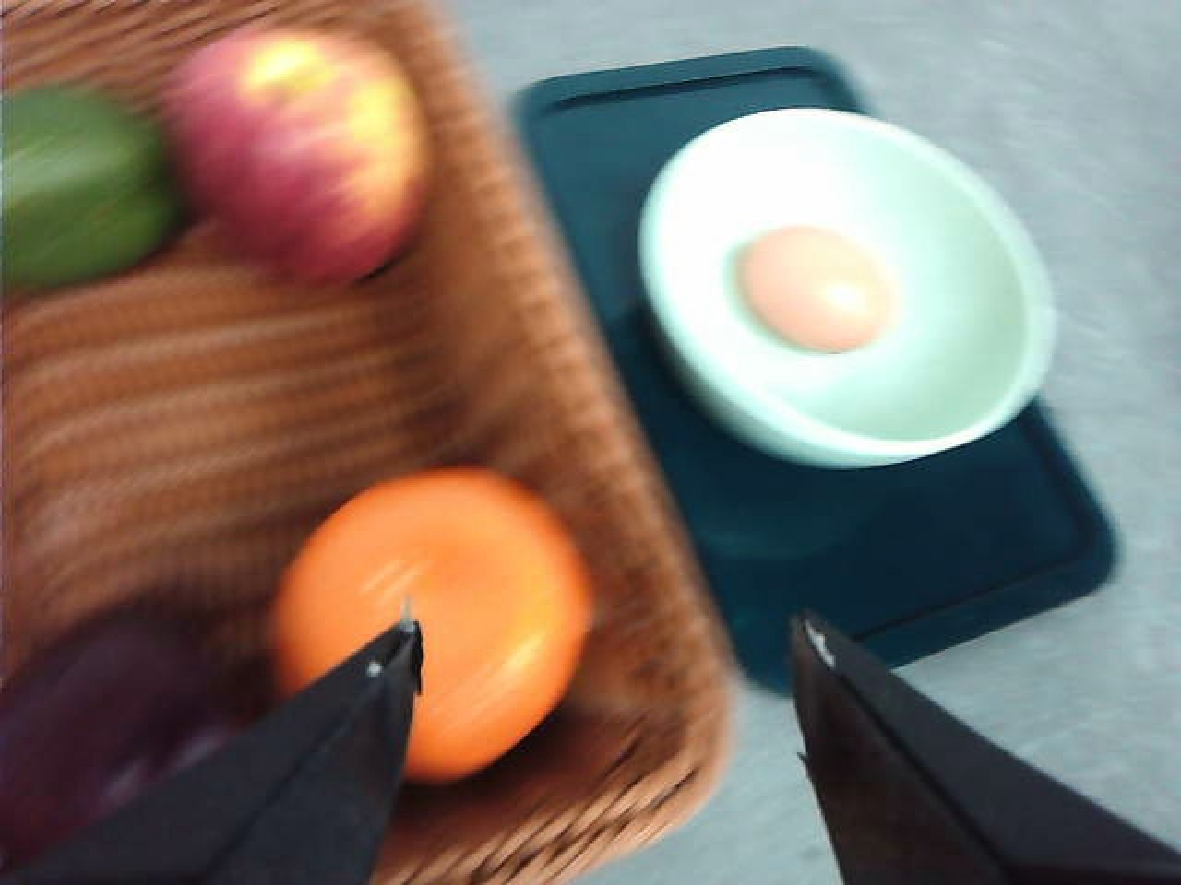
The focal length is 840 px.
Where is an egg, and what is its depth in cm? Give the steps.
Pixel: (818, 290)
Opposite edges: (764, 235), (869, 340)
Span in pixels = √((869 - 764)² + (340 - 235)²) = 148 px
Physical span ≈ 6.0 cm
Distance from the camera = focal length · physical span / span in pixels = 840 · 6.0 / 148 = 34.1 cm
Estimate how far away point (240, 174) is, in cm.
23.9
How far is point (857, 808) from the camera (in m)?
0.101
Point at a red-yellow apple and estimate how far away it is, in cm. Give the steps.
Pixel: (298, 124)
Opposite edges: (178, 155), (427, 155)
Span in pixels = 427 - 178 = 249 px
Physical span ≈ 7.4 cm
Distance from the camera = focal length · physical span / span in pixels = 840 · 7.4 / 249 = 25.0 cm
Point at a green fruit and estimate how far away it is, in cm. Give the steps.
Pixel: (93, 194)
Opposite edges: (91, 93), (91, 277)
Span in pixels = 277 - 93 = 184 px
Physical span ≈ 5.5 cm
Distance from the camera = focal length · physical span / span in pixels = 840 · 5.5 / 184 = 25.1 cm
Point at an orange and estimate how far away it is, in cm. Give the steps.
Pixel: (462, 539)
Opposite edges: (319, 528), (560, 698)
Span in pixels = √((560 - 319)² + (698 - 528)²) = 295 px
Physical span ≈ 7.5 cm
Distance from the camera = focal length · physical span / span in pixels = 840 · 7.5 / 295 = 21.4 cm
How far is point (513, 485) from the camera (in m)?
0.266
